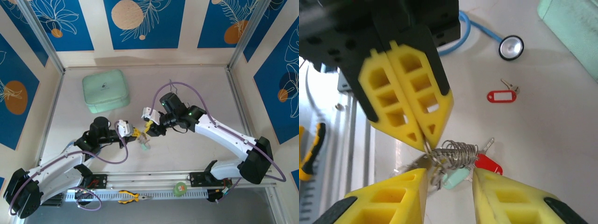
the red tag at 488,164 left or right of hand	right
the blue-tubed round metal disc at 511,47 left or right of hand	right
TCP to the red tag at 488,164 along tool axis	13.9 cm
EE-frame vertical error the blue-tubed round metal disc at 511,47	up 2.7 cm
